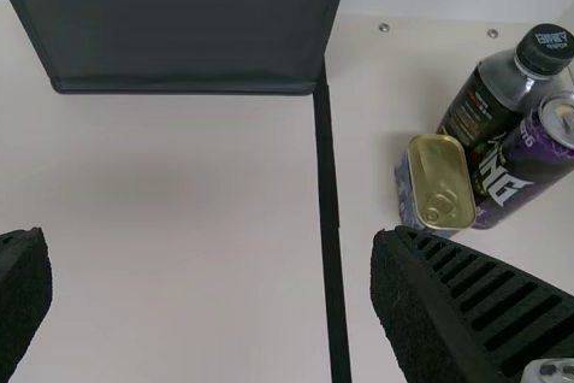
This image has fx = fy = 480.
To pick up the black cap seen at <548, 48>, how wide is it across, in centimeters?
4.1 cm
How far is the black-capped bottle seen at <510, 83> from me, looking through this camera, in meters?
0.392 m
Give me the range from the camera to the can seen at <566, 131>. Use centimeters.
34.9 cm
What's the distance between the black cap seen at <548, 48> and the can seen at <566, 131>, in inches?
2.7 in
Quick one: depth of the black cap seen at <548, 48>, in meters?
0.365 m
